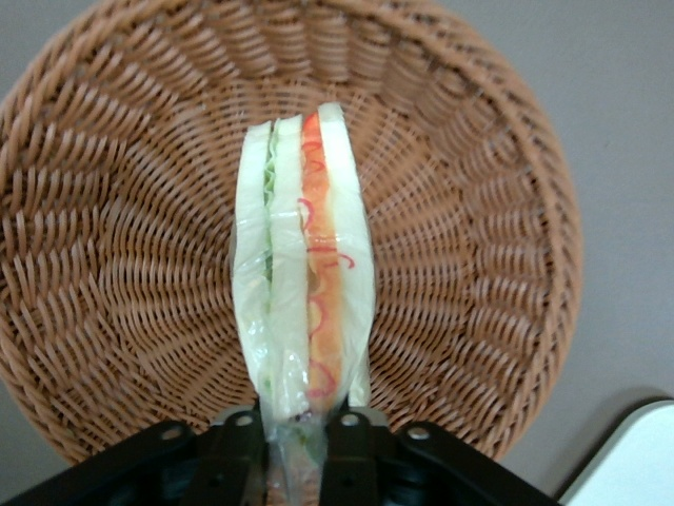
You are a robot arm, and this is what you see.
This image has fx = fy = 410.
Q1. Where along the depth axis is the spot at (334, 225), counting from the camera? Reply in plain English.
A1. 146mm, roughly.

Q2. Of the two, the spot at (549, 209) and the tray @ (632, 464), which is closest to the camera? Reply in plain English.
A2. It's the spot at (549, 209).

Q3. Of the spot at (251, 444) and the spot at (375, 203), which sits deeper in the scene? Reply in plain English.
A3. The spot at (375, 203) sits farther back.

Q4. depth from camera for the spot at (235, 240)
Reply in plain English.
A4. Roughly 151mm from the viewpoint.

